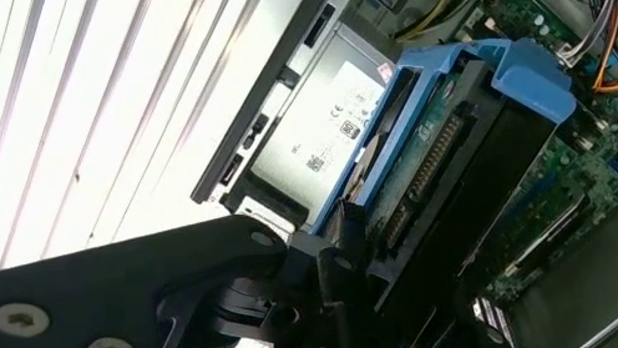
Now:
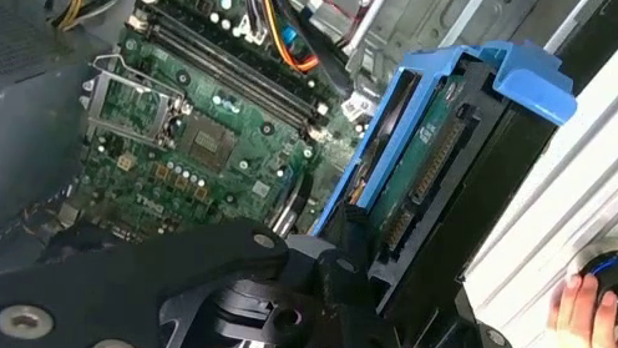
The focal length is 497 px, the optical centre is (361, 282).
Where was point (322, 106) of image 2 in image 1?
[604, 121]
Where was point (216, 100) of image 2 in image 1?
hidden
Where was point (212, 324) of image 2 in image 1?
on the gripper
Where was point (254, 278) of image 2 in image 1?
on the gripper
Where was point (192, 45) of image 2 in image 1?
hidden
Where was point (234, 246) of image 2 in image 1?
on the gripper
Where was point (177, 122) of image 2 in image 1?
hidden
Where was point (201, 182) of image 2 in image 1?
hidden
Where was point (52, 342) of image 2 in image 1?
on the gripper
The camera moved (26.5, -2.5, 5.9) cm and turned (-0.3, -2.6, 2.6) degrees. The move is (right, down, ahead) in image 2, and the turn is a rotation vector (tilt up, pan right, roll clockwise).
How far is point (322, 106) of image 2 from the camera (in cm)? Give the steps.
Same point in image 1: (604, 121)
Lens distortion: small
Corrected for the turn = (604, 121) rotated by (0.3, 2.6, -2.6) degrees = (625, 103)
Disparity in x = 625 - 322 = 303 px
Pixels from centre = 625 - 361 = 264 px
Depth = (focal length * move right - pixels from centre * move ahead) / disparity = (497 * 26.5 - 264 * 5.9) / 303 = (13170.5 - 1557.6) / 303 = 11612.9 / 303 = 38.3 cm
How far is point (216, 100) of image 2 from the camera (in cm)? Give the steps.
Same point in image 1: hidden, so can't triangulate
Estimated depth ≈ 38.9 cm
